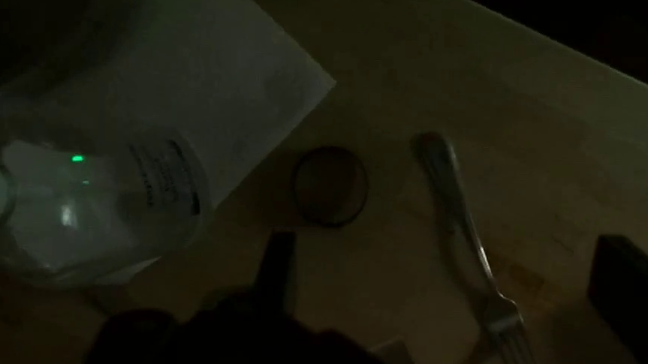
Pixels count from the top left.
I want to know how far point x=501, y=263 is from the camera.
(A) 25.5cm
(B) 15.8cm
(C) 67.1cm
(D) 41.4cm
(D)
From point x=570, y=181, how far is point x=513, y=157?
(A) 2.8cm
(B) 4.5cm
(B)
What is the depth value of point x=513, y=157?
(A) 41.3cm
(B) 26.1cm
(A)
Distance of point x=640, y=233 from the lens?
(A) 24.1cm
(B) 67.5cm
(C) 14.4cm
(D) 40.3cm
(D)
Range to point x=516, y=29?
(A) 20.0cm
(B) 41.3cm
(B)
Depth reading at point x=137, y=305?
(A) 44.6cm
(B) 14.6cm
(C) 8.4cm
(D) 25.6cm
(A)
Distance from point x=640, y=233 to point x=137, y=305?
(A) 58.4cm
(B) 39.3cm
(B)
